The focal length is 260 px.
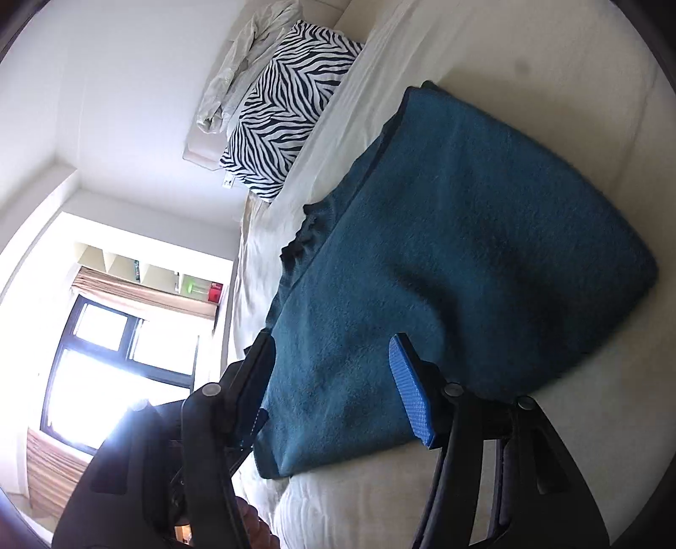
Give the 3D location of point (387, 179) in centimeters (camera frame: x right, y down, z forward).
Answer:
(4.7, -7.6, 20.3)

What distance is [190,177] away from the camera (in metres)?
1.81

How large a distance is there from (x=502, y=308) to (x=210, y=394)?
4.66 inches

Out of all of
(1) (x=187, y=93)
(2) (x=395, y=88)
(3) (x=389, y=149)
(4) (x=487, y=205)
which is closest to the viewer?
(4) (x=487, y=205)

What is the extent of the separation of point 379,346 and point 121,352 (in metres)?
2.77

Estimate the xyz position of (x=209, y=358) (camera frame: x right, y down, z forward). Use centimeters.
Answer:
(-114.2, 82.2, 217.6)

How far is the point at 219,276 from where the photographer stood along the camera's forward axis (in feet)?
7.05

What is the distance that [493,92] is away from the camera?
0.12 meters

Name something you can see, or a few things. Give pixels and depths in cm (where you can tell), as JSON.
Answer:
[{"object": "bright window", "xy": [110, 367]}, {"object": "garment", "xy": [464, 236], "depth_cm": 12.2}]

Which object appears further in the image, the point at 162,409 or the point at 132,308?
the point at 132,308

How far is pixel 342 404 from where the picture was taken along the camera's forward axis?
0.17 meters

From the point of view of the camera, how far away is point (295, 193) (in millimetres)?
512

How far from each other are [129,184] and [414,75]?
8.102ft

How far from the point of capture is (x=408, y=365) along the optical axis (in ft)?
0.30

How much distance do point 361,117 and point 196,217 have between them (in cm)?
220.1

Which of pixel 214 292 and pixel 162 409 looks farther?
pixel 214 292

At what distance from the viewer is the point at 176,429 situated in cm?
5.7

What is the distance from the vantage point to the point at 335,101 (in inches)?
18.41
